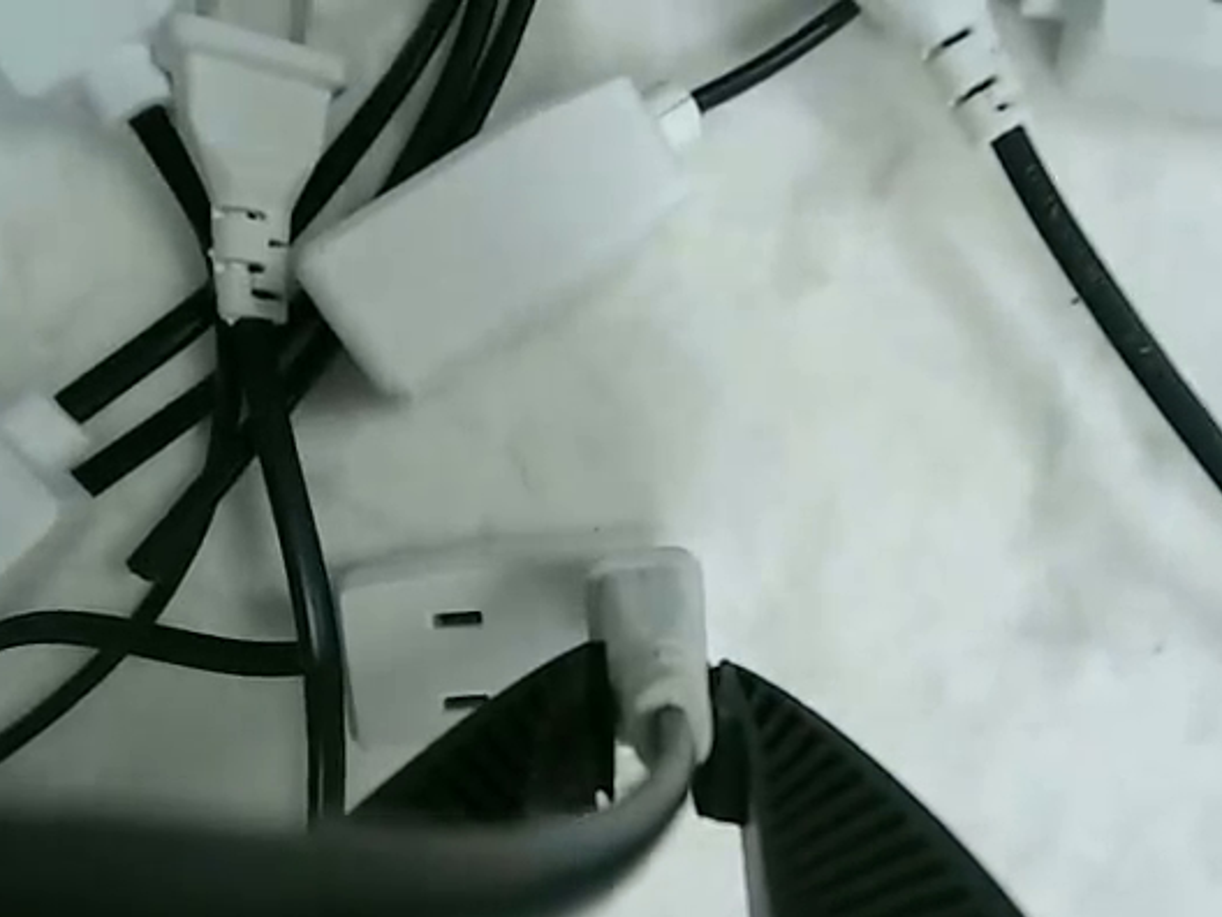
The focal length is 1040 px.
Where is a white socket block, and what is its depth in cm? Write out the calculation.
Location: (505, 230)
Edges: (340, 334), (664, 131)
Span in pixels = sqrt((664 - 340)^2 + (334 - 131)^2) = 382 px
True span ≈ 4.8 cm
Distance = focal length * true span / span in pixels = 1040 * 4.8 / 382 = 13.1 cm
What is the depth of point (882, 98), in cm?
15.4
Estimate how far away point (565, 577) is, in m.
0.154
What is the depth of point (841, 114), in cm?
15.4
